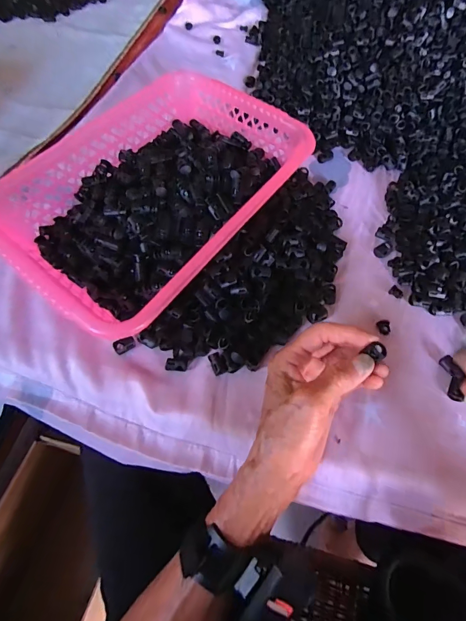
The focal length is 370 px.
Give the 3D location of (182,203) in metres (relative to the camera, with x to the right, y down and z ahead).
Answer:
(-0.051, -0.110, 0.363)

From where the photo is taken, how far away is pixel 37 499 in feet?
2.27

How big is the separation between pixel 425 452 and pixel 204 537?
7.55 inches

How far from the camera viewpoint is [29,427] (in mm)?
721

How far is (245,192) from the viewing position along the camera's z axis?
0.38 m

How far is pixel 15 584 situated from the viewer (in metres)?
0.70

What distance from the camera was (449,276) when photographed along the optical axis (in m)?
0.37

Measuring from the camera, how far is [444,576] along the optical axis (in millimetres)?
421

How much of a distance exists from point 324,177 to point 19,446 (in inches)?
27.23

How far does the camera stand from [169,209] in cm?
35.9

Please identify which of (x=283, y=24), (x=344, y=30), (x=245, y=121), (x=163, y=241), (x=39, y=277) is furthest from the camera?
(x=283, y=24)

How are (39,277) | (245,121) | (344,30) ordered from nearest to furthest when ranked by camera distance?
1. (39,277)
2. (245,121)
3. (344,30)

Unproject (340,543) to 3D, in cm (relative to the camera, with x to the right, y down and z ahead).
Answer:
(18.5, 39.1, 68.6)

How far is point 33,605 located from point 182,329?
74.3 cm

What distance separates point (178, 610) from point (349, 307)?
278 mm

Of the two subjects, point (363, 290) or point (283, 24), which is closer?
point (363, 290)

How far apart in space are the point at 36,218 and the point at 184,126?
0.21 m

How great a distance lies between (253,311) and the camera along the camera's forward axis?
352mm

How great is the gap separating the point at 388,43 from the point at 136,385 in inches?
20.81

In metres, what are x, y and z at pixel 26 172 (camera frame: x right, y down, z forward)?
(-0.208, -0.141, 0.363)

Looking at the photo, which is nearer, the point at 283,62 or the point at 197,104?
the point at 197,104

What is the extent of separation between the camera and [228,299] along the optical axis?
14.08 inches

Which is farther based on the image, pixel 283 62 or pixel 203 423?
pixel 283 62
